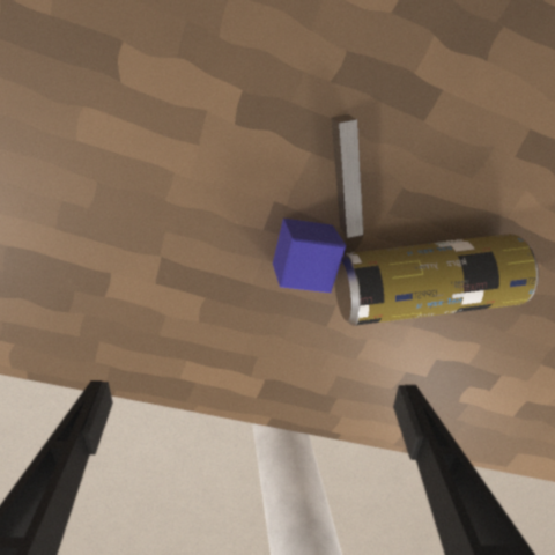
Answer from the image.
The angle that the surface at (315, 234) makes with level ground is 90 deg.
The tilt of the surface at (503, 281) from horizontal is 16 deg.
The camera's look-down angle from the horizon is 59 deg.
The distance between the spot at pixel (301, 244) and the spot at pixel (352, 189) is 5 centimetres.
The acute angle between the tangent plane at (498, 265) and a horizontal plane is 41 deg.
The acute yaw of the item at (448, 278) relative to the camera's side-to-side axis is 3 deg.
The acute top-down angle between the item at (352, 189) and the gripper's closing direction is 80 deg.
